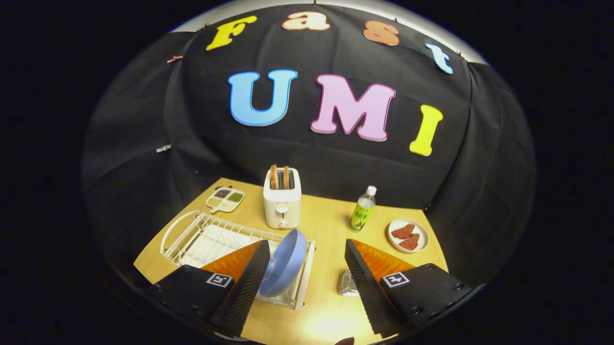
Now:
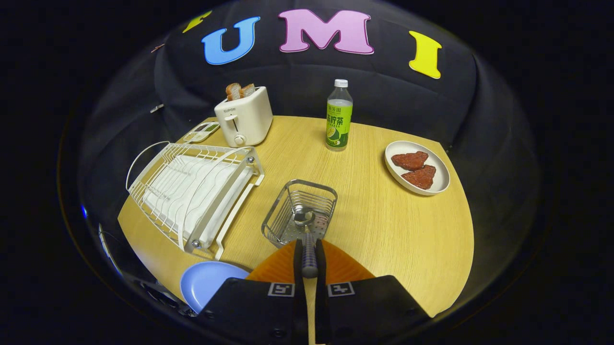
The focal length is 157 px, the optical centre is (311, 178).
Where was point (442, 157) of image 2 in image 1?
[423, 224]
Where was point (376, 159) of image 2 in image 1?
[381, 233]
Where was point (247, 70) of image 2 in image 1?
[273, 140]
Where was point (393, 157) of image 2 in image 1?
[393, 232]
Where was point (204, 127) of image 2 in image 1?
[226, 193]
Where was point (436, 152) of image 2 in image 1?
[419, 221]
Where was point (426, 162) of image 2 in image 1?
[413, 231]
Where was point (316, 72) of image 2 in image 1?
[337, 156]
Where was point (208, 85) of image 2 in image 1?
[226, 141]
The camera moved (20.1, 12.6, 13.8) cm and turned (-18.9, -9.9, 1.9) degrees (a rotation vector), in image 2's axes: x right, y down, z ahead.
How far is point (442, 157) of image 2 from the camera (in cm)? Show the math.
Match in image 1: (423, 224)
Lens distortion: too large to triangulate
Depth ≈ 38.4 cm
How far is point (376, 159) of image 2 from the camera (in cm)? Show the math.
Match in image 1: (381, 233)
Lens distortion: too large to triangulate
Depth ≈ 37.8 cm
